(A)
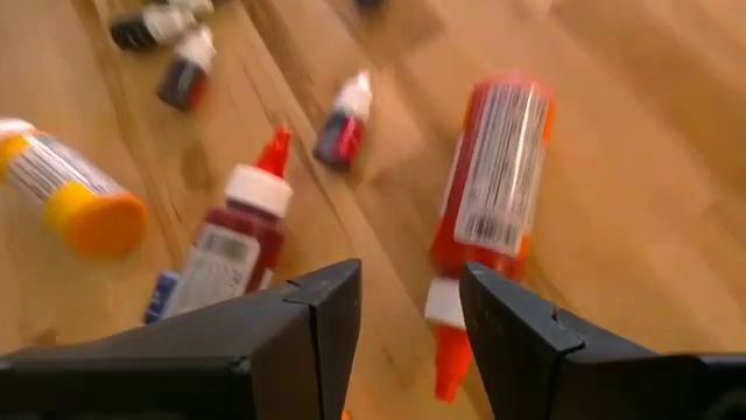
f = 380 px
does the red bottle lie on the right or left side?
left
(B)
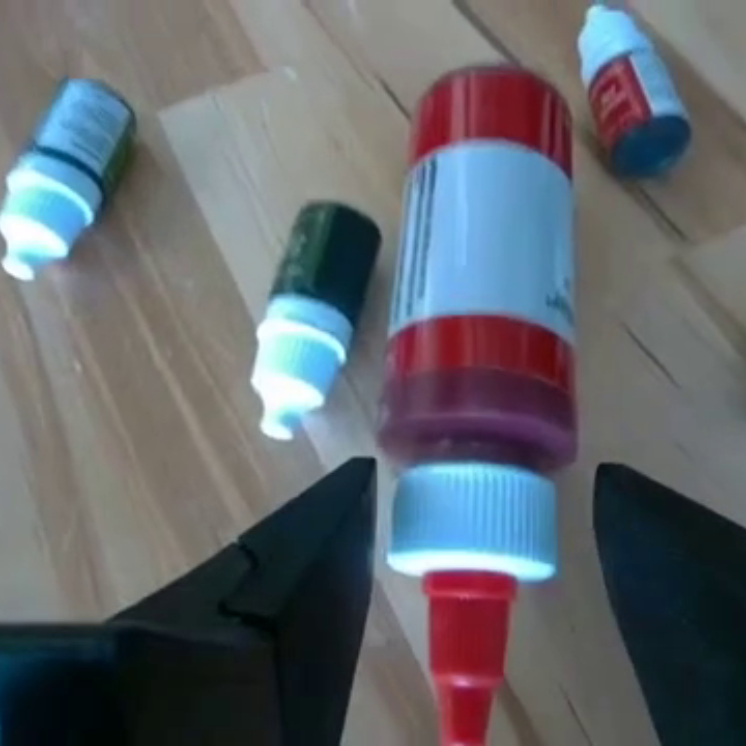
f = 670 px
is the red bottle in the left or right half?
right
